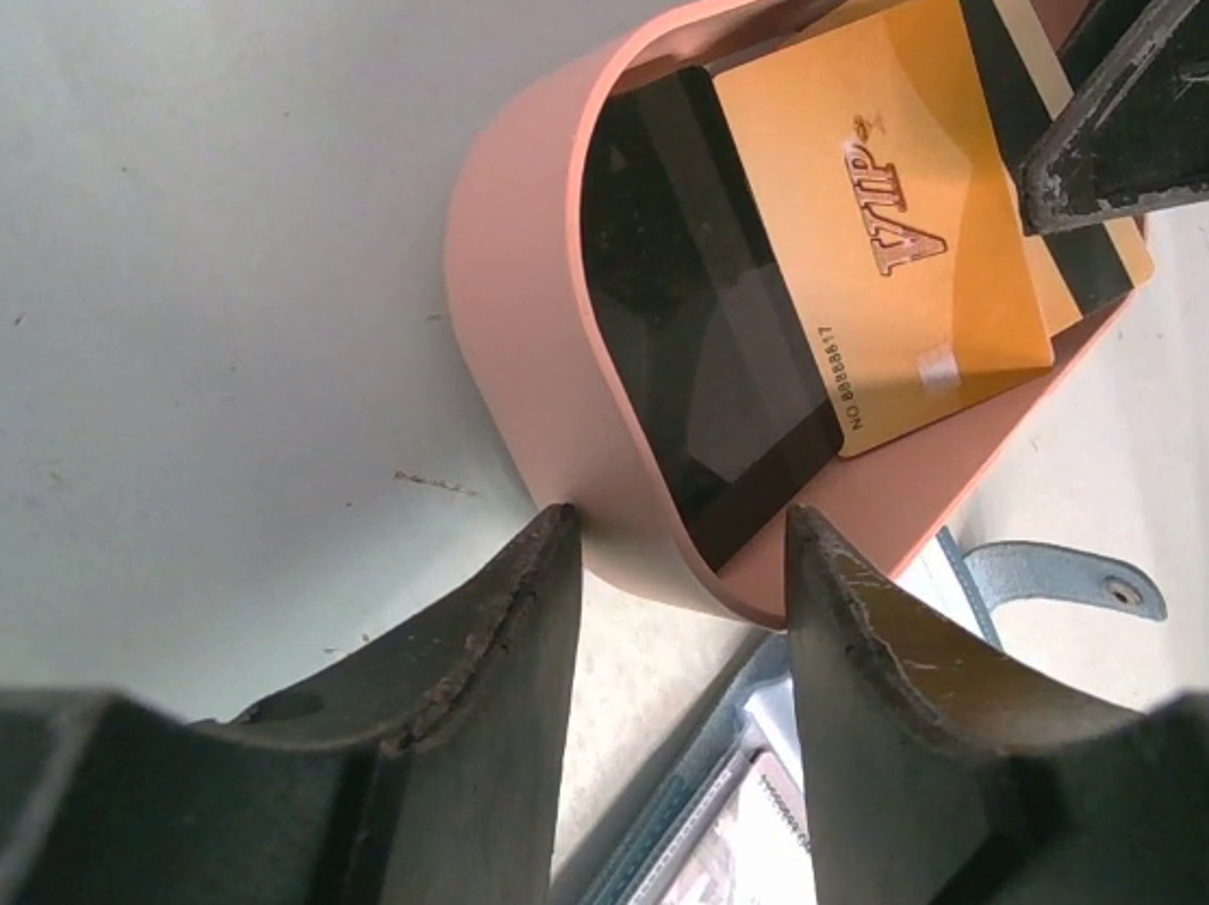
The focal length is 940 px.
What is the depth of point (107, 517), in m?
0.121
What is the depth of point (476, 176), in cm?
13.5
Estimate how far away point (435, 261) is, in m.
0.153
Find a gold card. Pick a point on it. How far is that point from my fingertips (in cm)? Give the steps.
Where the fingertips would meet: pixel (680, 525), depth ≈ 14.9 cm
Gold card: pixel (856, 107), depth ≈ 18.9 cm
Forward = object depth - fingertip depth = 18.9 - 14.9 = 4.0 cm
Right of the fingertips ≈ 3.5 cm
Down from the fingertips ≈ -8.0 cm
Distance = √(forward² + right² + down²) = √(4.0² + 3.5² + (-8.0)²) = 9.6 cm
